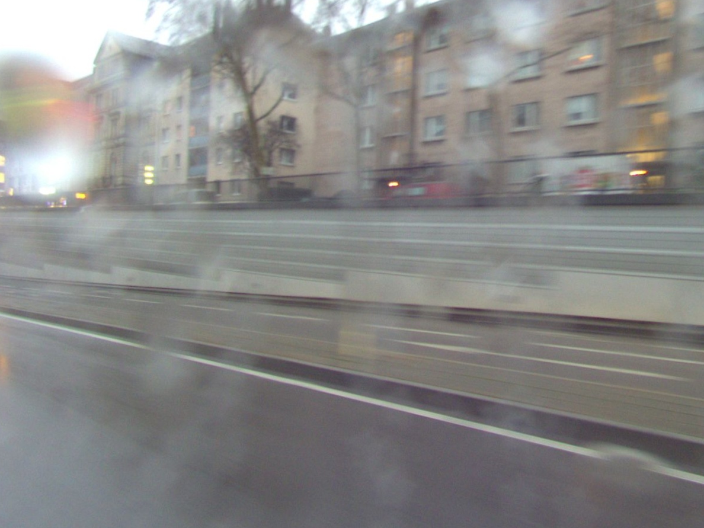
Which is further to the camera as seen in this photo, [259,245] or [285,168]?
[285,168]

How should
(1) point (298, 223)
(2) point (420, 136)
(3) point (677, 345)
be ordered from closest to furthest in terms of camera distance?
1. (3) point (677, 345)
2. (1) point (298, 223)
3. (2) point (420, 136)

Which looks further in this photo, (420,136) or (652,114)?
(420,136)

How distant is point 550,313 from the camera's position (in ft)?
47.8

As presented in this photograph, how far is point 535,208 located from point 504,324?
3.06 m

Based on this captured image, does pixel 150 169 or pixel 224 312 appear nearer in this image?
pixel 224 312

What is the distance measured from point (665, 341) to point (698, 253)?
199 centimetres

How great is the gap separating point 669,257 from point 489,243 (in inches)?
192

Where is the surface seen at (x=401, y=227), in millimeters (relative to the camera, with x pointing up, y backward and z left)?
(1123, -18374, -1576)

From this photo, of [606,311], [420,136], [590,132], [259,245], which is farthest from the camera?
[420,136]

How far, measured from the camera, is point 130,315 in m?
13.1

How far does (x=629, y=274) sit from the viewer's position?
12.9m

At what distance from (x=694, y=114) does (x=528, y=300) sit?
15782 mm

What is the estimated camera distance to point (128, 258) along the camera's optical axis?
110 ft

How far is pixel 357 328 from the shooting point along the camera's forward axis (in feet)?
64.7

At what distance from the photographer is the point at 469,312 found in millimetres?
16425

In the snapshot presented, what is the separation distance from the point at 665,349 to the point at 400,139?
27206 mm

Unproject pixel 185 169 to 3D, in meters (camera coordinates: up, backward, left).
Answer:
(9.13, -60.48, 16.22)

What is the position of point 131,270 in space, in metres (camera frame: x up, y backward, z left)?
(-0.30, -33.40, 11.69)

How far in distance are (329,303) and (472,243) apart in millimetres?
5805

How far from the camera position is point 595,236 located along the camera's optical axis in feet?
44.3

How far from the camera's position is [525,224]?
15.0 meters

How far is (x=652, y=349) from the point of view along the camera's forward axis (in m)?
12.4
